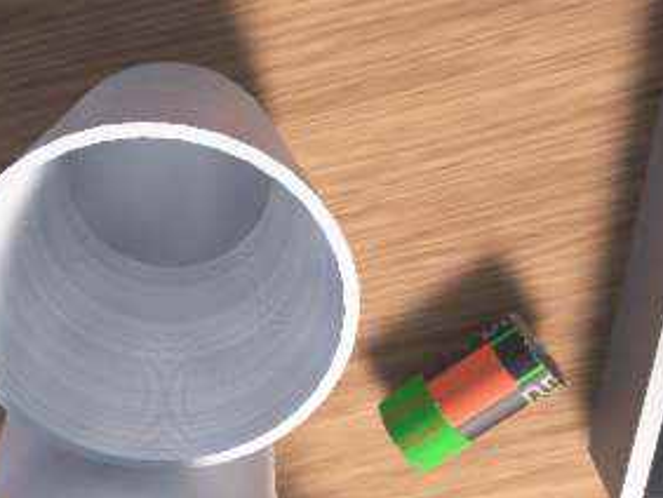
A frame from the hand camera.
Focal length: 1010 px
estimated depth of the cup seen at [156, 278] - 11.5 inches
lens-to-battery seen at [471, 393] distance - 12.0 inches
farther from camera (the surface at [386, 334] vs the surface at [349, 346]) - the surface at [386, 334]
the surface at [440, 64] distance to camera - 11.0 inches
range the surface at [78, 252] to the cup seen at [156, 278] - 1.0 inches
